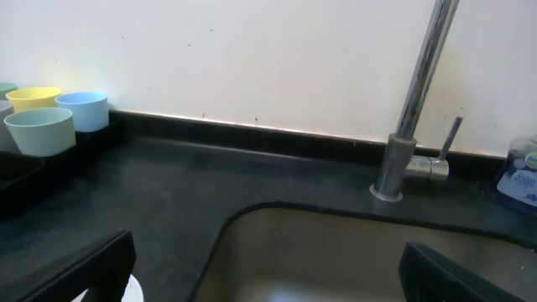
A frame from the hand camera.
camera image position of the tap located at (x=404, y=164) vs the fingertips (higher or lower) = Higher.
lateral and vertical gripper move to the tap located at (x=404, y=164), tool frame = 19 cm to the right, 12 cm down.
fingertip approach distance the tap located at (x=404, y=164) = 26 cm.
